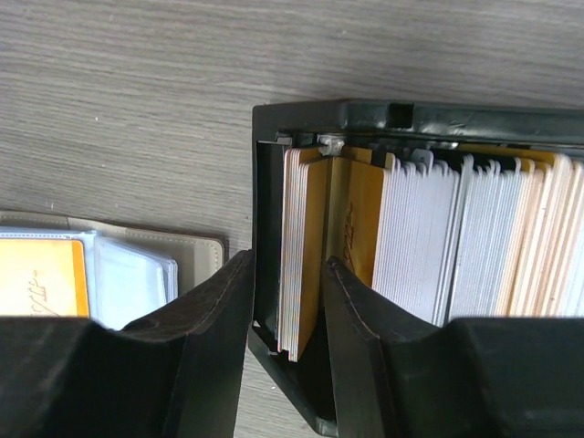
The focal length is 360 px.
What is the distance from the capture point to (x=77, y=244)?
20.3 centimetres

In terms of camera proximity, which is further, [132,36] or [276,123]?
[132,36]

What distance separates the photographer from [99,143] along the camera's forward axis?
0.656 ft

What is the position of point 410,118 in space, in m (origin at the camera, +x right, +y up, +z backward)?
(0.032, 0.028, -0.098)

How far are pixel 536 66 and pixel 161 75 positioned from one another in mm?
182

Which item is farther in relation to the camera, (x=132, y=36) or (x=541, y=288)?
(x=132, y=36)

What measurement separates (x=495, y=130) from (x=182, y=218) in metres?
0.16

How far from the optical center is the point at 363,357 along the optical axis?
66mm

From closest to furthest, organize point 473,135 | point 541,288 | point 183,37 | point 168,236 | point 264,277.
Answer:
point 473,135
point 541,288
point 264,277
point 183,37
point 168,236

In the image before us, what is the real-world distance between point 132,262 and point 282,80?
0.402 ft

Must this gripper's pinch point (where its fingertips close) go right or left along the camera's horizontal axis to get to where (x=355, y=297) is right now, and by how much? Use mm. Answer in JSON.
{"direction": "right", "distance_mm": 19}

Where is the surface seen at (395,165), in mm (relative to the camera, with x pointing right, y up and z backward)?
(36, 19, -127)

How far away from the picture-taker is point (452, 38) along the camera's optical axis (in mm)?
163

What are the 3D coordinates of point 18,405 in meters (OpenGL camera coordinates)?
(-0.023, -0.016, -0.030)

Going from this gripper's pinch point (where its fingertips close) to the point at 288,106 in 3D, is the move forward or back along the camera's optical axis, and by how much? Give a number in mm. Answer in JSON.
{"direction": "back", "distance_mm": 24}

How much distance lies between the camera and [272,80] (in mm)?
179

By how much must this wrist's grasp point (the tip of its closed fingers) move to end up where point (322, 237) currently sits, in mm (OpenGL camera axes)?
(15, 10, -4)

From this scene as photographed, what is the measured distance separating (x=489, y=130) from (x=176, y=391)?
98 mm

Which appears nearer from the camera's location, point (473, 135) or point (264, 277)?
point (473, 135)

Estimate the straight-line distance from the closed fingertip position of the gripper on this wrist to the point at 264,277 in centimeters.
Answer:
1.6

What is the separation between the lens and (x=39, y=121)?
0.20 meters

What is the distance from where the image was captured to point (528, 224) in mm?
118

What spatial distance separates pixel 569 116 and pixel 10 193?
27.5 centimetres

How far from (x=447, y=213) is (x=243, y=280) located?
0.07 metres

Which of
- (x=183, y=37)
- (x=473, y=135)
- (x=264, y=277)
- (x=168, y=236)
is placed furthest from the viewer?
(x=168, y=236)

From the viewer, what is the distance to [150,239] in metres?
0.21

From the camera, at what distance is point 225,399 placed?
0.09 meters
